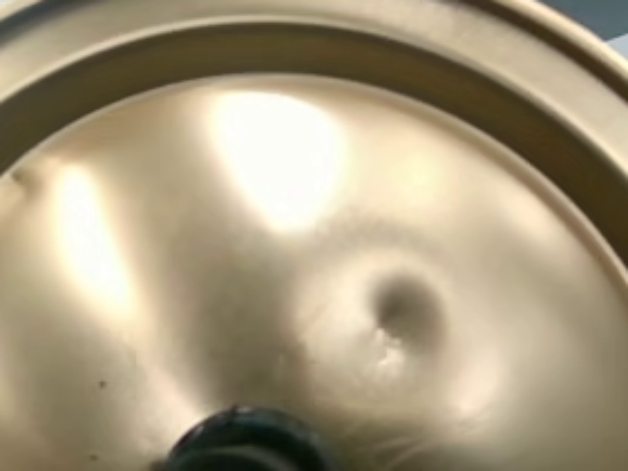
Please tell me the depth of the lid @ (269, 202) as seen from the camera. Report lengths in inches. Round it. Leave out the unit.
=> 6
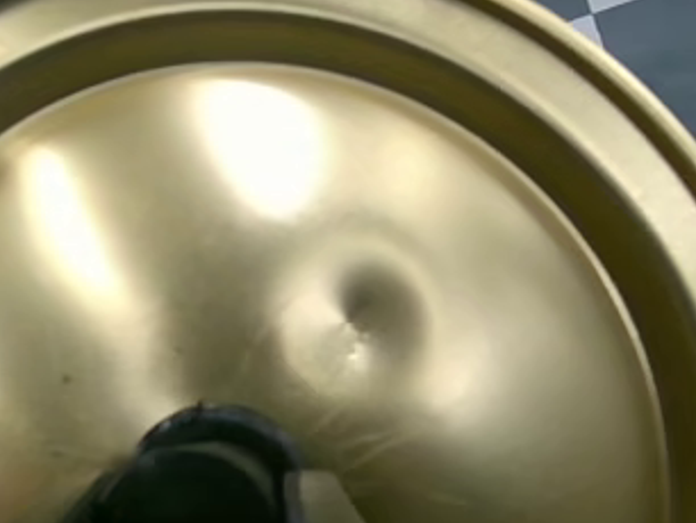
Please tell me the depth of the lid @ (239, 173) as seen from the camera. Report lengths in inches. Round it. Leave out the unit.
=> 6
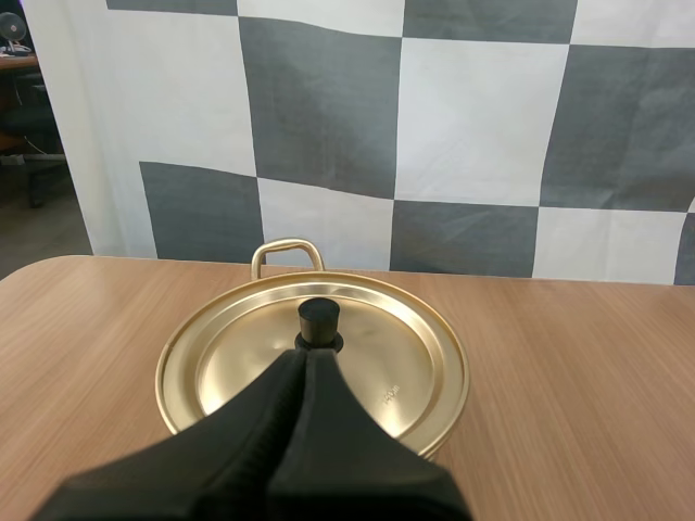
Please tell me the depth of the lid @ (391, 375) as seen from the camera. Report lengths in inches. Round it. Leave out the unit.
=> 9
